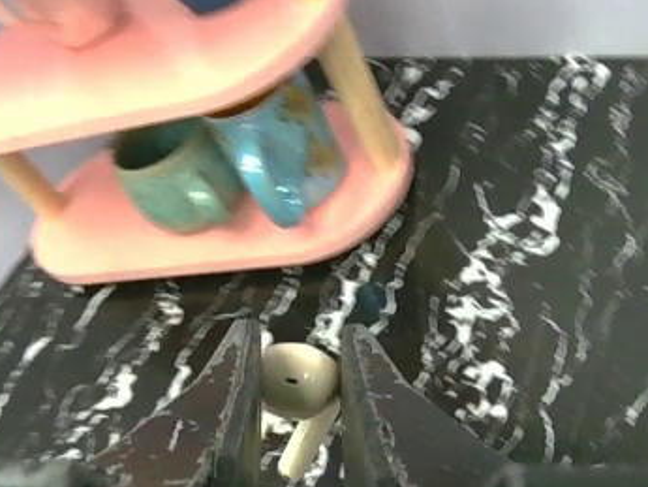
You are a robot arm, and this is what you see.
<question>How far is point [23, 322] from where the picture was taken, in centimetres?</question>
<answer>Estimated at 71.0 centimetres.</answer>
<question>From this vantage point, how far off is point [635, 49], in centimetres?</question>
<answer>That's 62.3 centimetres.</answer>
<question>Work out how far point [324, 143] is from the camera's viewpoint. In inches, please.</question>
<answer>Estimated at 22.9 inches.</answer>
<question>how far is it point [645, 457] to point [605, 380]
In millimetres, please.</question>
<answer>approx 53 millimetres</answer>
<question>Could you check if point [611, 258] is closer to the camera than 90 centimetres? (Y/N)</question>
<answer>Y</answer>
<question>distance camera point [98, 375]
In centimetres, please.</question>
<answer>I'd say 62.8 centimetres.</answer>
